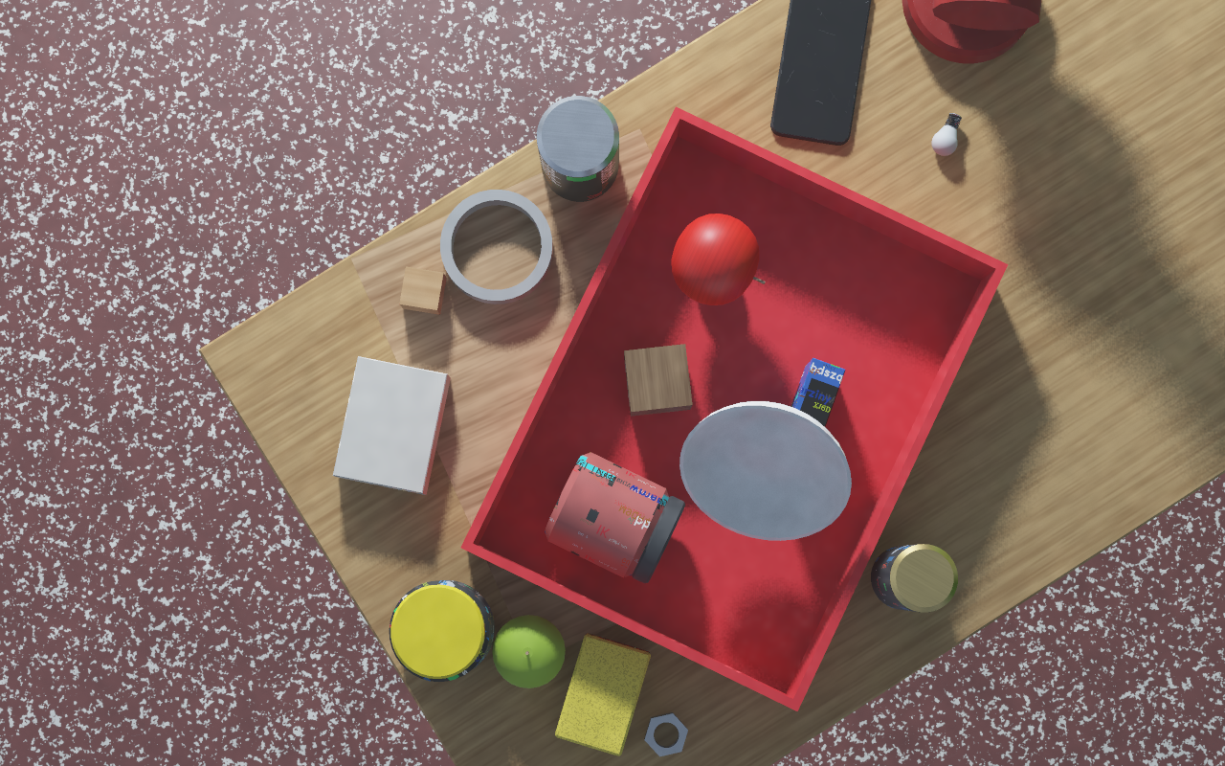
<question>Does the jar at 441,630 fit in 0.1 metres of space side to side?</question>
<answer>Yes</answer>
<question>How wide must the gripper open to fit around the sponge at 603,694 (meters)? Digits only.</question>
<answer>0.06</answer>
<question>How long is the sponge at 603,694 physically (meters)? Digits only.</question>
<answer>0.09</answer>
<question>How wide is the can at 578,147, so I know how far to open the claw (meters)? Digits only.</question>
<answer>0.06</answer>
